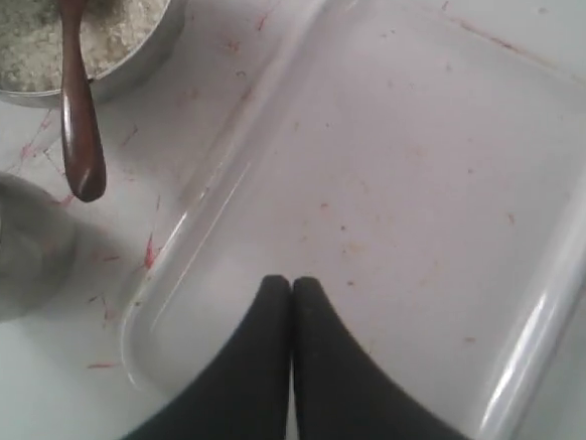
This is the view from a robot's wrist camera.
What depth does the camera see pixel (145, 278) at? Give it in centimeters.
27.7 centimeters
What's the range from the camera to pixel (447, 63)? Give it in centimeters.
29.9 centimeters
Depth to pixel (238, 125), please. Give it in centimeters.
29.3 centimeters
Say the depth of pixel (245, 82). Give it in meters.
0.299 meters
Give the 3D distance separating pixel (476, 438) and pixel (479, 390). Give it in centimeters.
2.3 centimeters
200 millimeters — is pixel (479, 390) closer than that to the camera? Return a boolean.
false
